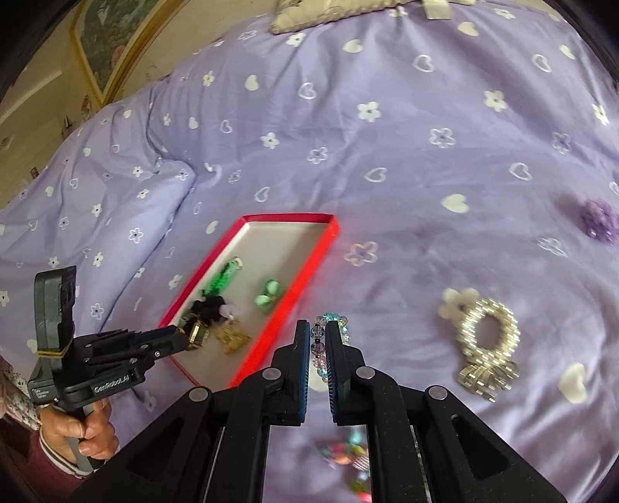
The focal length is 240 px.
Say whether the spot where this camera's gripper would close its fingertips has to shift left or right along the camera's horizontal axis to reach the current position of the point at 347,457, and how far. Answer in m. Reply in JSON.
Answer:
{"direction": "right", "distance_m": 0.023}

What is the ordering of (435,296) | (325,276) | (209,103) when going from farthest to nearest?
(209,103), (325,276), (435,296)

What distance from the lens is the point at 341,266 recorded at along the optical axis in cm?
29.9

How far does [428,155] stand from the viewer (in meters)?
0.332

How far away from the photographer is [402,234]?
11.08 inches

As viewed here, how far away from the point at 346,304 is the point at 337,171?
0.873ft

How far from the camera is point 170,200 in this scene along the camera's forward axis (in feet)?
2.026

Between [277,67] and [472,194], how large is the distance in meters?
0.439

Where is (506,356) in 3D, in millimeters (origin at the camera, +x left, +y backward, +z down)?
(-155, -134, 73)

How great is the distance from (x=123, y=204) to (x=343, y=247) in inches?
27.37

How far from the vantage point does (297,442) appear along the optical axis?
160mm

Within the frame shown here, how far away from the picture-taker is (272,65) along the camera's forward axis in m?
0.364

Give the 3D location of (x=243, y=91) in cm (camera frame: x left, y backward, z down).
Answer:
(16.0, -42.3, -39.6)

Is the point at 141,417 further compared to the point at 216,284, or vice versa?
the point at 216,284

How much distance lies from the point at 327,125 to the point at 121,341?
48.6cm

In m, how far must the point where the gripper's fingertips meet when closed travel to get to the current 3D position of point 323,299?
0.143

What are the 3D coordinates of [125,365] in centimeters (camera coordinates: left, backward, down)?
(14.9, -13.2, 7.9)

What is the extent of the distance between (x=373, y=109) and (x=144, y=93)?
2.933ft

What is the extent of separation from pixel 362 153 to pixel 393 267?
9.91 inches

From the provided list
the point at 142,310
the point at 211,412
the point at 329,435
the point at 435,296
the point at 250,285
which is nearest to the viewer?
the point at 211,412

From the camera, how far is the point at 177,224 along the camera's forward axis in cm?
62.5

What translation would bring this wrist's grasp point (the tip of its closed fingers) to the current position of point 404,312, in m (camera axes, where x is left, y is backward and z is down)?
(-0.087, -0.086, 0.009)

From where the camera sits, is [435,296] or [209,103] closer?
[435,296]

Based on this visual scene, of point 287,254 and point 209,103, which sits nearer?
point 287,254

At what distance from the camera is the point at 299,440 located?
0.530ft

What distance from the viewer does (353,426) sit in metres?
0.158

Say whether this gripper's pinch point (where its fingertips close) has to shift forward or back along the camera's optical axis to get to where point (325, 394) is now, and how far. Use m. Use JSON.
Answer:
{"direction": "forward", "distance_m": 0.060}
